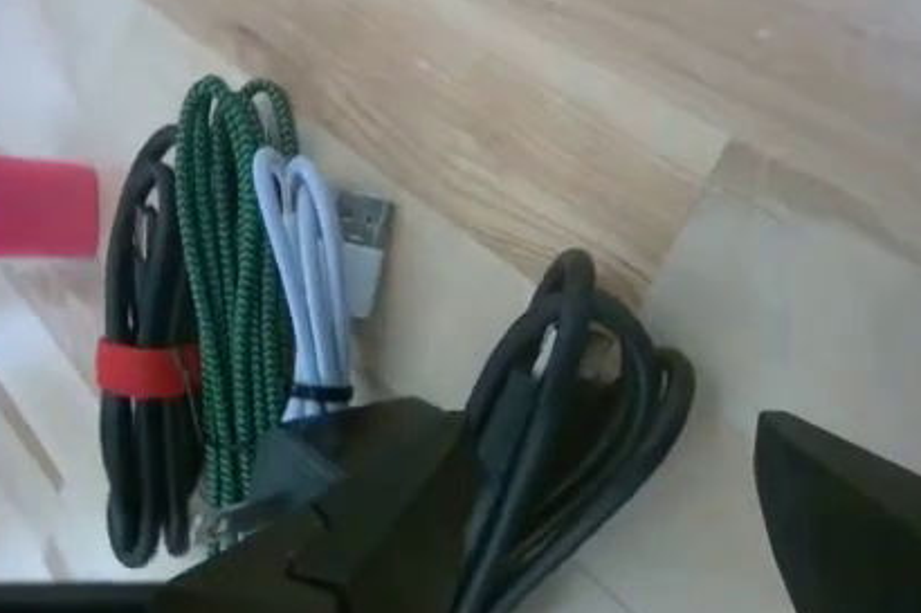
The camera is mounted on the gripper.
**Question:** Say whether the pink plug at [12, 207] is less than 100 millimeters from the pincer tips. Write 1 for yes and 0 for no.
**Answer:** 0

